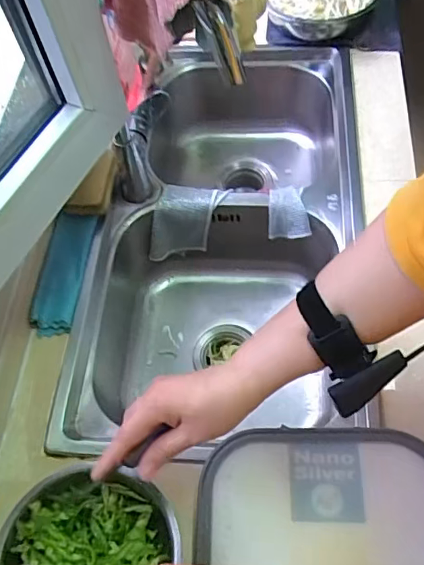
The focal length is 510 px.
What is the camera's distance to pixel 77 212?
2.434ft

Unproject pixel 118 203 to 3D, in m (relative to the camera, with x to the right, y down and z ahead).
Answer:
(-0.143, -0.119, 0.783)

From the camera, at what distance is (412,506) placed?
1.725ft

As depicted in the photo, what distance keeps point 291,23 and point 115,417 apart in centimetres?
70.3

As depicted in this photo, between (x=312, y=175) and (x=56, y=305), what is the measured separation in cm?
57.9

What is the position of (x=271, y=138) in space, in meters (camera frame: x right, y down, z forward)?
(0.118, -0.283, 1.012)

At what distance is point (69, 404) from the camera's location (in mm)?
628

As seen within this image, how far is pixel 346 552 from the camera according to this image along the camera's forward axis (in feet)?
1.706

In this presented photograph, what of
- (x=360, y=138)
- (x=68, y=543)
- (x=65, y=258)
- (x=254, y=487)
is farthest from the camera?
(x=360, y=138)

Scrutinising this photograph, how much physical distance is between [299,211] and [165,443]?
0.457m

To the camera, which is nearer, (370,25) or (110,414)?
(110,414)

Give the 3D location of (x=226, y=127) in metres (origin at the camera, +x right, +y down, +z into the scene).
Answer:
(0.029, -0.305, 1.011)

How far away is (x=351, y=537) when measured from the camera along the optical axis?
20.67 inches

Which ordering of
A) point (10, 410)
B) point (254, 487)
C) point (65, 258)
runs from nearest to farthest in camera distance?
1. point (254, 487)
2. point (10, 410)
3. point (65, 258)

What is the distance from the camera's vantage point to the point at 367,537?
52.2 centimetres

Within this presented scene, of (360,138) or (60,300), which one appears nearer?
(60,300)

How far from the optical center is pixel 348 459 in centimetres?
55.9

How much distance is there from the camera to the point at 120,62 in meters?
0.801

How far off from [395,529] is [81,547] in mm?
321

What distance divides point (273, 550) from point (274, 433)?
0.395ft

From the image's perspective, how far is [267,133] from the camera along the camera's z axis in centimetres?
101.1

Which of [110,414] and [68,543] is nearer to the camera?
[68,543]

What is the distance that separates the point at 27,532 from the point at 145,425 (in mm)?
201
